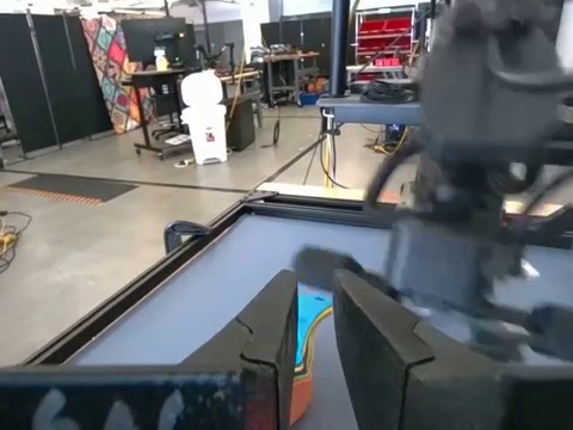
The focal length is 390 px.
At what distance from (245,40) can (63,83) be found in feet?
8.097

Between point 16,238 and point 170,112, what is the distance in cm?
271.7

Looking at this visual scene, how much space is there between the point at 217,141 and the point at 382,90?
10.459 ft

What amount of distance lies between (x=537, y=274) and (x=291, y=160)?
3546 mm

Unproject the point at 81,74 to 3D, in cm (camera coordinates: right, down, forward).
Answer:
(-275.8, -188.8, 514.0)

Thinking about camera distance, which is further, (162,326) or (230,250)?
(230,250)

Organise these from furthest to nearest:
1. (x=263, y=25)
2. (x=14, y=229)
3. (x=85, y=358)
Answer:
(x=263, y=25) → (x=14, y=229) → (x=85, y=358)

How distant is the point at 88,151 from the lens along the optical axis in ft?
16.497

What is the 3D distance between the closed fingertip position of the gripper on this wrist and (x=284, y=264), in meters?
0.465

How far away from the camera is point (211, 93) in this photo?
12.877 feet

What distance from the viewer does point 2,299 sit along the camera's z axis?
2.028m

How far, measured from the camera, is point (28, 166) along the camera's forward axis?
455.7cm

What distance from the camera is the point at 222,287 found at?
526 millimetres

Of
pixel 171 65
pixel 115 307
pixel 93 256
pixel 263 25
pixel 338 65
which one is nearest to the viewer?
pixel 115 307

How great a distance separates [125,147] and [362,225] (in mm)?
5037

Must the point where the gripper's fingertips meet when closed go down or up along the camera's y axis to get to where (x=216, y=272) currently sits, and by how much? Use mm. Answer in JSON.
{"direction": "down", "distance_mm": 64}

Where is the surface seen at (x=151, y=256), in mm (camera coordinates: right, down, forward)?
(-831, 252, 2350)

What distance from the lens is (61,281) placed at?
2153 millimetres

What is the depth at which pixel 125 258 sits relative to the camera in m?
2.353

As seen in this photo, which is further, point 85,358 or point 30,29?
point 30,29

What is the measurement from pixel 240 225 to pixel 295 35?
5.449 metres

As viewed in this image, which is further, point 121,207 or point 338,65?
point 121,207

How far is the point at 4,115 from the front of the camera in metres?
4.593

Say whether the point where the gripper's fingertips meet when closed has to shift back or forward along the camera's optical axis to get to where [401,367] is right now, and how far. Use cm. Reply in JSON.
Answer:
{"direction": "back", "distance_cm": 4.9}

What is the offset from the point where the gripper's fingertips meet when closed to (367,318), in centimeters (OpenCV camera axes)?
(0.7, 0.0, -3.4)

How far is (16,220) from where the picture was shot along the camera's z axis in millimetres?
3031

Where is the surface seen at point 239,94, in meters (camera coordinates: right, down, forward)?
(-0.579, -1.466, 4.729)
